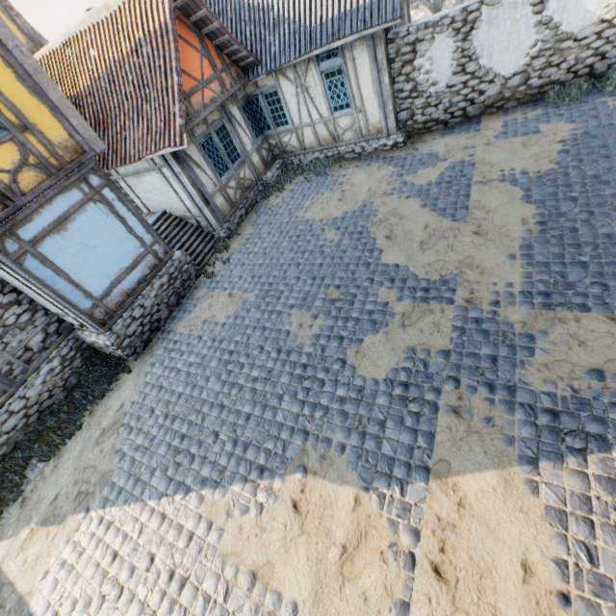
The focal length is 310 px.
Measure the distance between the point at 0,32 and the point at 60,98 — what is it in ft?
3.91

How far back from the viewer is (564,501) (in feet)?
12.0

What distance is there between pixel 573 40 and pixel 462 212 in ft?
20.5

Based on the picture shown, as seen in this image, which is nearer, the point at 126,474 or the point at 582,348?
the point at 582,348

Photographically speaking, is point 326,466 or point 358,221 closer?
point 326,466

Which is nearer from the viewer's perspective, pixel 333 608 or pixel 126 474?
pixel 333 608

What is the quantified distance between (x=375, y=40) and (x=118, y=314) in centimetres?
1049

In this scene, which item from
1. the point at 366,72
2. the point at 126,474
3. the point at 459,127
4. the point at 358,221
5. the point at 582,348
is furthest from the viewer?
the point at 459,127

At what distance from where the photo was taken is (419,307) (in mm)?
6184

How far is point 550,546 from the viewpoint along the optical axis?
348 cm

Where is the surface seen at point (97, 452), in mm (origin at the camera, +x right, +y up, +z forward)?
(-4598, -3167, 6734)

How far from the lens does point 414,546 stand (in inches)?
153

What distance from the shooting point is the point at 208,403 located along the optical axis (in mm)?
6520

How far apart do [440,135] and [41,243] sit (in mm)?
11648

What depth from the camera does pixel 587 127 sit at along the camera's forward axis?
25.9 ft

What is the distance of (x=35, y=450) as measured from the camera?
7391mm

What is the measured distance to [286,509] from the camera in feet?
15.4

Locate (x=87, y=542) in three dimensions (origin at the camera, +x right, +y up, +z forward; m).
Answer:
(-3.94, -4.18, 5.49)

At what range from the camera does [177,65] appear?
7535 mm

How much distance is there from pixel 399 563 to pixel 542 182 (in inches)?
324

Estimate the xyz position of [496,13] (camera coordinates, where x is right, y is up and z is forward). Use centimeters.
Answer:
(508, 794, 831)

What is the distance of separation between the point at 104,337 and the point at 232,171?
22.6 feet

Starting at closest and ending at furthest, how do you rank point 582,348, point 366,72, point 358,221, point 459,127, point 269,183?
point 582,348 < point 358,221 < point 366,72 < point 459,127 < point 269,183
